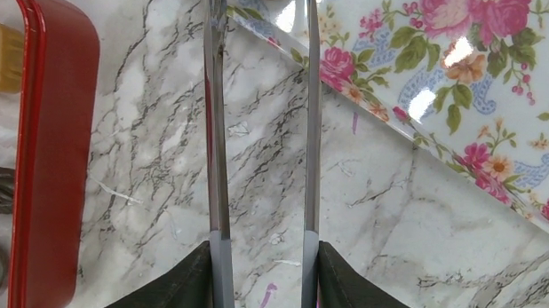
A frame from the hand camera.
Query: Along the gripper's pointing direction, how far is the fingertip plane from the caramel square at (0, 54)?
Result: around 8.9 centimeters
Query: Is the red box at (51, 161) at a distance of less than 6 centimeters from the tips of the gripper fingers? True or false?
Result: false
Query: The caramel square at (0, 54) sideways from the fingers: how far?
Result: 12.7 centimeters to the left
